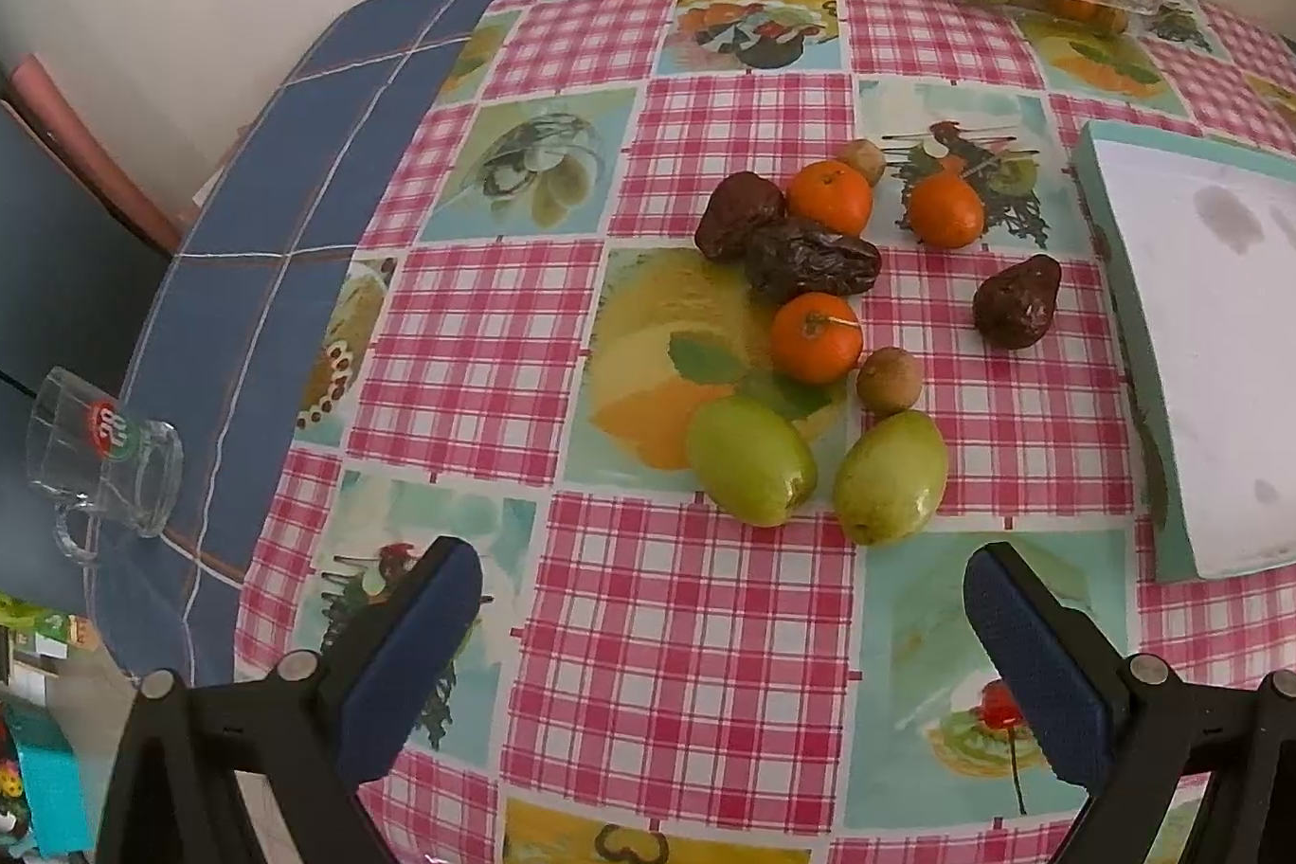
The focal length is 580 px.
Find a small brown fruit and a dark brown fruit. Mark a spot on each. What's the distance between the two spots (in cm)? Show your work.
Small brown fruit: at (889, 382), depth ~ 21.1 cm
Dark brown fruit: at (742, 202), depth ~ 24.8 cm
Difference across the image ~ 9.5 cm
Depth difference = 24.8 - 21.1 = 3.7 cm
Distance = sqrt(difference across the image**2 + depth difference**2) = sqrt(9.5**2 + 3.7**2) = 10.2 cm
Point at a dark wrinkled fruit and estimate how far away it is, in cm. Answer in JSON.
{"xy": [1010, 309], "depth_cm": 21.0}
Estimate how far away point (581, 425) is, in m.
0.243
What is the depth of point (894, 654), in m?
0.187
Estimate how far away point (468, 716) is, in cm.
18.5
